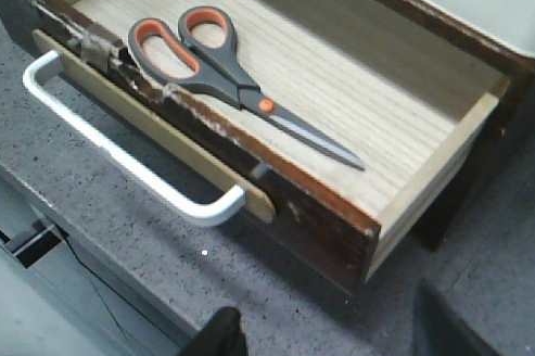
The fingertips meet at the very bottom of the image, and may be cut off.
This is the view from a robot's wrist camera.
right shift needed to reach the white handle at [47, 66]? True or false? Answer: False.
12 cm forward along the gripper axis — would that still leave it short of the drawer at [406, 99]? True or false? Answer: True.
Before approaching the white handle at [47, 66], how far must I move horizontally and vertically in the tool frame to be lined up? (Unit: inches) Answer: To center the white handle at [47, 66] on the tool axis, the gripper moves 6.8 in left and 1.2 in up.
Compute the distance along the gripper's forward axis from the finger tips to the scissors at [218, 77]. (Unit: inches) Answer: Along the tool axis, the scissors at [218, 77] sits beyond the tool tip by 10.6 in.
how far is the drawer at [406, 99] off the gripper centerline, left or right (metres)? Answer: I need to move sideways to line up with the drawer at [406, 99], and the move is 0.054 m right.
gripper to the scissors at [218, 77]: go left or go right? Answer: The scissors at [218, 77] lies to the gripper's left.
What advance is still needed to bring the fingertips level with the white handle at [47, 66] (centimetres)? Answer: The forward offset of the white handle at [47, 66] from the gripper's fingertips along the gripper's pointing direction is 23.6 cm.
